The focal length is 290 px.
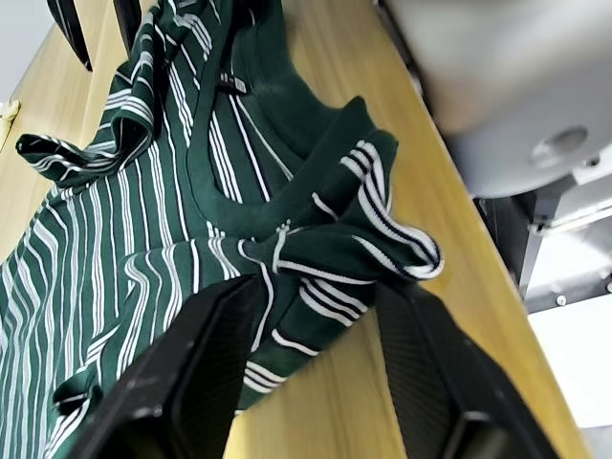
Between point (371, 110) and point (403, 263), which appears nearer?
point (403, 263)

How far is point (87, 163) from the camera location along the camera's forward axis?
0.263 meters

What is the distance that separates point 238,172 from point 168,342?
0.138 m

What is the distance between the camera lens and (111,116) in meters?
0.257

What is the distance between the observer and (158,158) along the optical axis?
23.6 cm

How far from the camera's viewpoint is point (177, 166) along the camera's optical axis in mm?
218

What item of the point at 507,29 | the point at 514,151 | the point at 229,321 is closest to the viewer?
the point at 229,321

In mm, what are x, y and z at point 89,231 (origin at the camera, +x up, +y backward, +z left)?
(14, -249, 190)

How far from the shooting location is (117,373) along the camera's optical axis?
17.8cm

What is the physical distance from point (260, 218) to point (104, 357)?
14.3 centimetres

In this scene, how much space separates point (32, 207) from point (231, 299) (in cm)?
42.9

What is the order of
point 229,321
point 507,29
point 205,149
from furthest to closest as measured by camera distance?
point 205,149 > point 507,29 > point 229,321

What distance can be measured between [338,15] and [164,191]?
0.562 ft

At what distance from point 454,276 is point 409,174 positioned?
52 millimetres

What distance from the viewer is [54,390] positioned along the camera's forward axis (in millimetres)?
222

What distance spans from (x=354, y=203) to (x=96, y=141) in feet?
0.940

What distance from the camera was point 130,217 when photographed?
22.9cm

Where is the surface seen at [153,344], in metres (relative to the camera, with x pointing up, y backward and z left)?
(-0.020, -0.061, 0.033)

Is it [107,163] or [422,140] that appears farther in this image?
[107,163]

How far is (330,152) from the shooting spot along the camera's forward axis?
0.476 feet

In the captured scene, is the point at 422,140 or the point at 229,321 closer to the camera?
the point at 229,321

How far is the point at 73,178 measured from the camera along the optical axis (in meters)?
0.270

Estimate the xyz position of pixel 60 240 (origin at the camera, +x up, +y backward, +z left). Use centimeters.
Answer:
(0.8, -27.5, 23.8)
